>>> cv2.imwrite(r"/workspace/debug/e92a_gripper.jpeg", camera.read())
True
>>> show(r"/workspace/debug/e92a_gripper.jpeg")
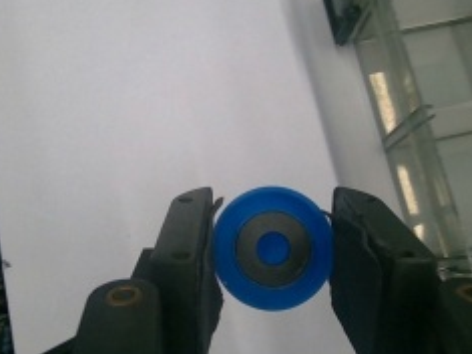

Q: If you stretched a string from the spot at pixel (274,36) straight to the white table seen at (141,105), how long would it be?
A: 2.5 inches
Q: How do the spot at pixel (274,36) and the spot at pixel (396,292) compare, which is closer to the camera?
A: the spot at pixel (396,292)
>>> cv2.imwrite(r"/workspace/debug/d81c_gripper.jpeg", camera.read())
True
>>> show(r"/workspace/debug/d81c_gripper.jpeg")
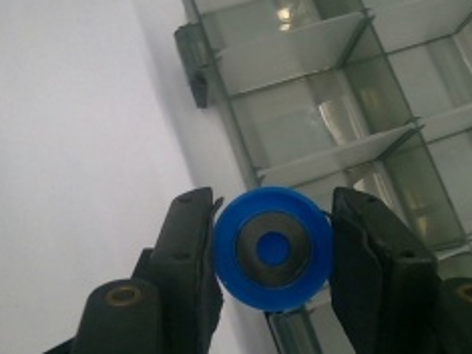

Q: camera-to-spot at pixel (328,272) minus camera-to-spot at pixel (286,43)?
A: -3.2 inches
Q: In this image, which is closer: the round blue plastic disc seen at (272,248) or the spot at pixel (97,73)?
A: the round blue plastic disc seen at (272,248)
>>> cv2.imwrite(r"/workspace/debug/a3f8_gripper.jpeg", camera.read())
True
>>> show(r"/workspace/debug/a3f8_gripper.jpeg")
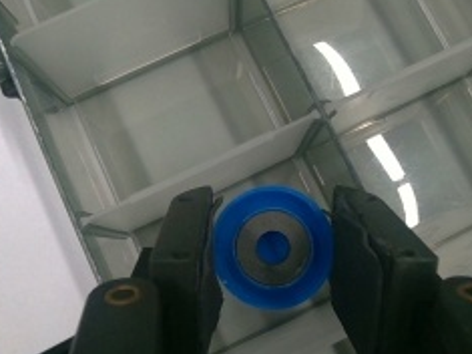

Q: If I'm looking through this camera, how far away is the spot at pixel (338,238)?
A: 3.5 inches
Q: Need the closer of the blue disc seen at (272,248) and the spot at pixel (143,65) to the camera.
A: the blue disc seen at (272,248)
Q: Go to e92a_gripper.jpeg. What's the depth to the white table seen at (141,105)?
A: 7.1 inches
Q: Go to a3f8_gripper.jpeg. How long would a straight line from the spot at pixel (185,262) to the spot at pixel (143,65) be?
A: 4.0 inches
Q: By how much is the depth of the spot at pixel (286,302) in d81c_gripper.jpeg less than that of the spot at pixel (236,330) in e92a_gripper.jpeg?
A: 2.8 inches
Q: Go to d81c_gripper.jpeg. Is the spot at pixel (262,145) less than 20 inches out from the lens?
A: yes
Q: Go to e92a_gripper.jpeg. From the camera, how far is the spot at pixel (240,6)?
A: 7.5 inches
